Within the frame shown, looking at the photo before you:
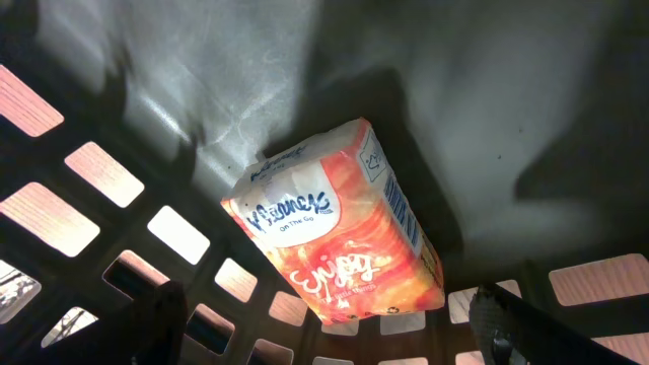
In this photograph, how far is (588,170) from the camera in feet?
0.333

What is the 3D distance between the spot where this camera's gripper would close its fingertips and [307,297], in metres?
0.035

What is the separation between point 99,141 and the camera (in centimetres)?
12.3

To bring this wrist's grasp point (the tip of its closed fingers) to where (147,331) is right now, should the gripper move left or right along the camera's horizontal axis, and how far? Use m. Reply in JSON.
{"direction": "left", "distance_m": 0.043}

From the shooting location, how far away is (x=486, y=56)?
91mm

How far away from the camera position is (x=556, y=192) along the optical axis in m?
0.108

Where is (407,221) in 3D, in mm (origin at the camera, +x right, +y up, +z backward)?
(27, -13, -111)

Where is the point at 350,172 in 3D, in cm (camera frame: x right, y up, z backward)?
(0.7, 0.3, -9.4)

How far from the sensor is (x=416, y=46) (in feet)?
0.311

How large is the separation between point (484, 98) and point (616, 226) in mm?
61

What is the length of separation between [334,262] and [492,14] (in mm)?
87

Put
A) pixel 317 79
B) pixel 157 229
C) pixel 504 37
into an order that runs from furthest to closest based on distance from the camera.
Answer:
pixel 157 229, pixel 317 79, pixel 504 37

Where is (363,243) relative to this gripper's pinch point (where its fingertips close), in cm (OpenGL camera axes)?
(1.3, 1.4, -1.1)

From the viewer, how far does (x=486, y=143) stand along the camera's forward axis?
0.105 meters

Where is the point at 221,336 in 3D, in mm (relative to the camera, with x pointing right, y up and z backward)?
(-43, -63, -134)

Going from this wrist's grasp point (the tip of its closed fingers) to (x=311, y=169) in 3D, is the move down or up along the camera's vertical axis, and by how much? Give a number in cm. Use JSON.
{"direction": "up", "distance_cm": 3.7}

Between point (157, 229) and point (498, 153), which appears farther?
point (157, 229)

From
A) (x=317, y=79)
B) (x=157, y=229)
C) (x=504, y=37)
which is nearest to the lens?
(x=504, y=37)

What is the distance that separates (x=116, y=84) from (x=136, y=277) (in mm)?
73

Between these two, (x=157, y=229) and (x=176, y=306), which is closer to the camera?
(x=176, y=306)

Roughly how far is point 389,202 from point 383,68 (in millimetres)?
41

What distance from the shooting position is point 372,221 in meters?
0.101

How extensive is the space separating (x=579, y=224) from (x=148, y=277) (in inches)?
6.02

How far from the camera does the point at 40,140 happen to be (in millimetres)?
109

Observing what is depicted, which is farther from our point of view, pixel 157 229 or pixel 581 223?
pixel 157 229

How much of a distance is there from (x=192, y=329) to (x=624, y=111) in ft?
0.524

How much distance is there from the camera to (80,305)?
10.4 cm
